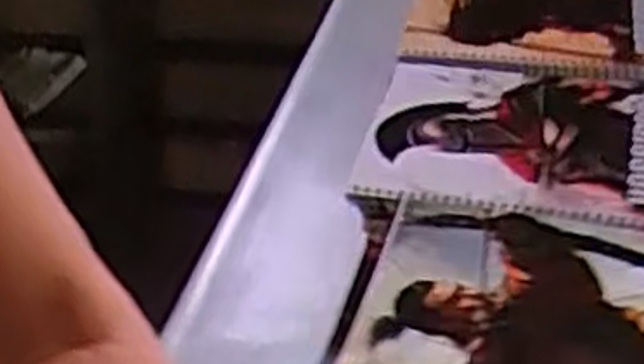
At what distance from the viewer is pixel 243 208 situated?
0.888 m

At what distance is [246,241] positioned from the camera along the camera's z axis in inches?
34.21

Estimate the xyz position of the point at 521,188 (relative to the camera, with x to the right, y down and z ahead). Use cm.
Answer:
(10.8, 0.3, 65.0)

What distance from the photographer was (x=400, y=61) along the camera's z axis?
77.1 centimetres

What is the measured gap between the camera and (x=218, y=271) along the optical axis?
34.43 inches

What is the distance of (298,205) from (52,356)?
506mm

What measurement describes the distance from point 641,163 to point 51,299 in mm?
418

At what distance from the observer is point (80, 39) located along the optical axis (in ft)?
6.062

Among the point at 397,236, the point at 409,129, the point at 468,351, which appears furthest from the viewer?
the point at 409,129

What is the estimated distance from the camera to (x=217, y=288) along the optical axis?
2.809ft

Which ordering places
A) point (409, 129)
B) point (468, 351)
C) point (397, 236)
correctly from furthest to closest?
1. point (409, 129)
2. point (397, 236)
3. point (468, 351)

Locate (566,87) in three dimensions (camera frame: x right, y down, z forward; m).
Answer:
(0.150, -0.058, 0.735)

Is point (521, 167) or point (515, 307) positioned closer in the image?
point (515, 307)

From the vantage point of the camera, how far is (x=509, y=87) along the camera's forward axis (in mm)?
742

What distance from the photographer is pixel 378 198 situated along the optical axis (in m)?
0.648

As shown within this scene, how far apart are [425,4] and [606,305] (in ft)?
1.078

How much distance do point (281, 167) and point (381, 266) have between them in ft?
0.962

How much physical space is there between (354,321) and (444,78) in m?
0.232

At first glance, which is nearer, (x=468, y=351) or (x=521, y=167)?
(x=468, y=351)

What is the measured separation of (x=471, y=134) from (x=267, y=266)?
0.203 meters

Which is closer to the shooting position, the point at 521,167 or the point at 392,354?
the point at 392,354

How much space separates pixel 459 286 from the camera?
58.4cm

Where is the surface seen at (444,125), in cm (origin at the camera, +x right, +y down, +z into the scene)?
(7.1, -3.3, 70.2)
